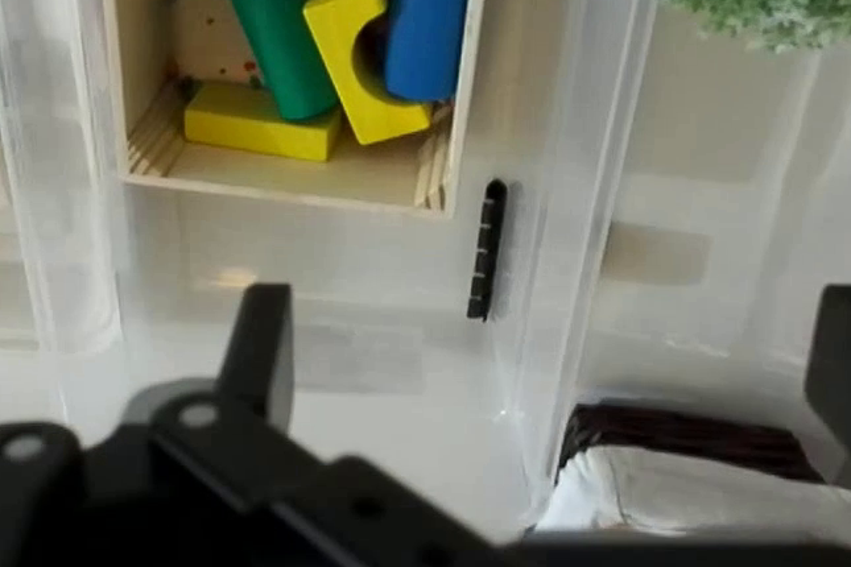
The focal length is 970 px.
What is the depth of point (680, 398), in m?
0.49
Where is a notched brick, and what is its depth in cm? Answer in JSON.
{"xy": [342, 65], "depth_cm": 36.9}
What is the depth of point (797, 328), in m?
0.47
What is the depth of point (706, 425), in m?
0.49
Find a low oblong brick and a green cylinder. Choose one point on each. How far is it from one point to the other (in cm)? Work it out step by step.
Low oblong brick: at (257, 121), depth ≈ 39.0 cm
Green cylinder: at (283, 38), depth ≈ 36.8 cm
Offset across the image ≈ 3.2 cm
Depth offset = 39.0 - 36.8 = 2.2 cm
Straight-line distance = √(offset across the image² + depth offset²) = √(3.2² + 2.2²) = 3.9 cm
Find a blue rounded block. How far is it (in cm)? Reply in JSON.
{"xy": [428, 12], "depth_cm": 35.7}
